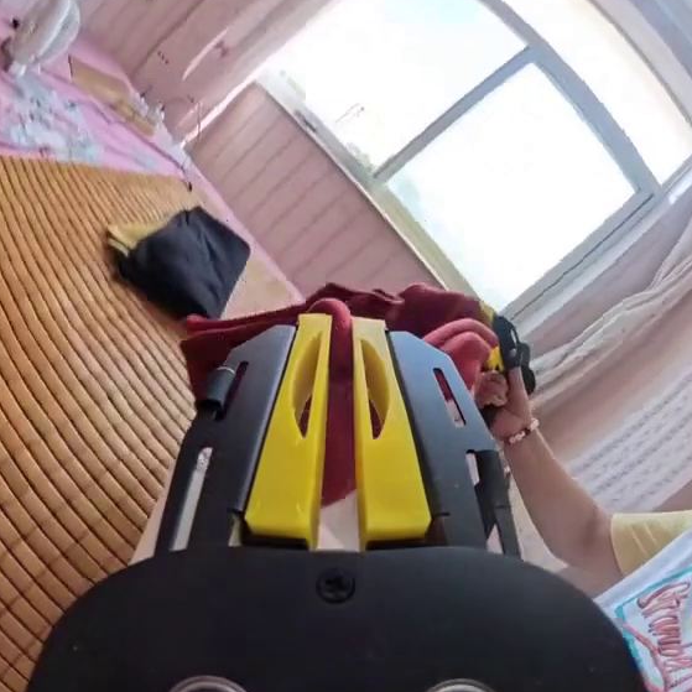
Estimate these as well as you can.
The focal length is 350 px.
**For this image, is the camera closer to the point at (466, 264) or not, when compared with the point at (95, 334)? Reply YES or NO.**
NO

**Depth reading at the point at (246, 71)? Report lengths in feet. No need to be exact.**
roughly 5 feet

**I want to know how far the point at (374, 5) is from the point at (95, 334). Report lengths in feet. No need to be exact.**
roughly 8 feet

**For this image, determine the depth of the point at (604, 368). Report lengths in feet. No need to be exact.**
roughly 5 feet

